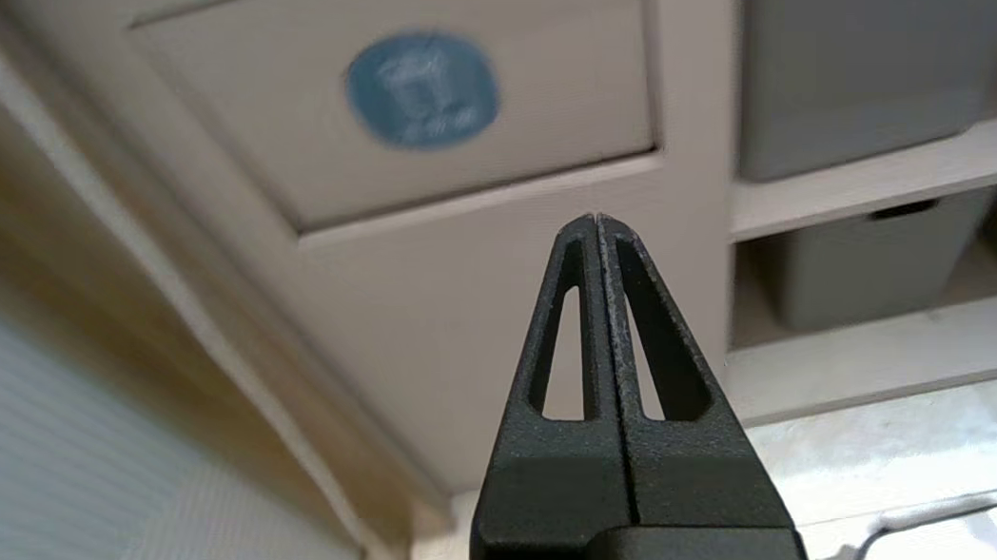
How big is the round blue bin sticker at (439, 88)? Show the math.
Actual span ~ 9.6 cm
Endpoints: (349, 101), (494, 81)
Span in the image = sqrt((494 - 349)**2 + (101 - 81)**2) = 146 px
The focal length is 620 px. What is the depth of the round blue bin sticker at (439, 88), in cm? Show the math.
Distance from the camera = focal length * actual span / span in the image = 620 * 9.6 / 146 = 40.8 cm
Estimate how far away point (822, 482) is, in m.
0.832
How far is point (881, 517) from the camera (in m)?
0.796
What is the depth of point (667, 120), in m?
0.440
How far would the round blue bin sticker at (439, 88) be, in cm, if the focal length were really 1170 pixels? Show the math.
Distance from the camera = focal length * actual span / span in the image = 1170 * 9.6 / 146 = 76.9 cm
